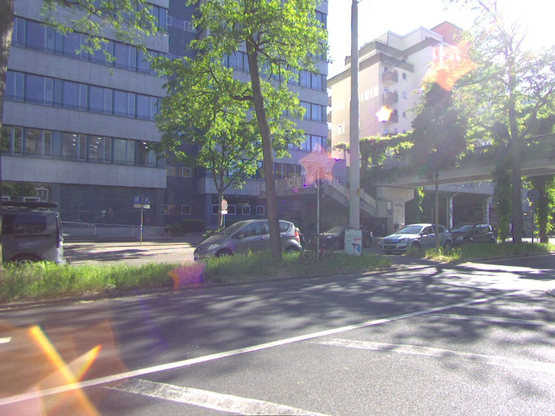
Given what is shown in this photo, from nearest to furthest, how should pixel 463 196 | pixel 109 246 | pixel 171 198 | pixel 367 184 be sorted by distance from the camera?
1. pixel 109 246
2. pixel 367 184
3. pixel 171 198
4. pixel 463 196

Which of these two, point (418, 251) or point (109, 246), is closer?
point (418, 251)

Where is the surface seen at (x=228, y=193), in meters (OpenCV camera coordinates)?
(-5.33, -1.46, 37.07)

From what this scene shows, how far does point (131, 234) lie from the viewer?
79.0 feet

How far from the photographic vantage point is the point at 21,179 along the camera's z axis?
24.0 meters

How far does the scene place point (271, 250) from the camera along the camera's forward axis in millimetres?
10072

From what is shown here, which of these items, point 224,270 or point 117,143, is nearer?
point 224,270

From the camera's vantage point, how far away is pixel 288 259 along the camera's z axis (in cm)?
994

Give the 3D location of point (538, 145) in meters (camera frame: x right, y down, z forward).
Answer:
(14.92, -3.45, 19.92)

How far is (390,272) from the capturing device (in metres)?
10.0

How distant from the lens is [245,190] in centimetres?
3699

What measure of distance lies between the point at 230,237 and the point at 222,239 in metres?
0.34

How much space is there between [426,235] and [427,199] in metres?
36.3

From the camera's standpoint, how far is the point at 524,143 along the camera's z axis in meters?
20.4

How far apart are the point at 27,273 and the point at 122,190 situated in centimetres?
2219

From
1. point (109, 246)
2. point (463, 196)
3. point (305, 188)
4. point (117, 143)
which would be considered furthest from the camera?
point (463, 196)

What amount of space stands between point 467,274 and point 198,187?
98.2 feet

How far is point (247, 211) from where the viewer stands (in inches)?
1470

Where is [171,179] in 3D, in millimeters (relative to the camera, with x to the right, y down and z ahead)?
(-10923, -2788, 35083)

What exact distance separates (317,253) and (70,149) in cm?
2348

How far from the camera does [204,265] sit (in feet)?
31.0

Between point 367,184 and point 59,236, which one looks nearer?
point 59,236

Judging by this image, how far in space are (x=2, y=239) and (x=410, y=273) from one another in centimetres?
1057
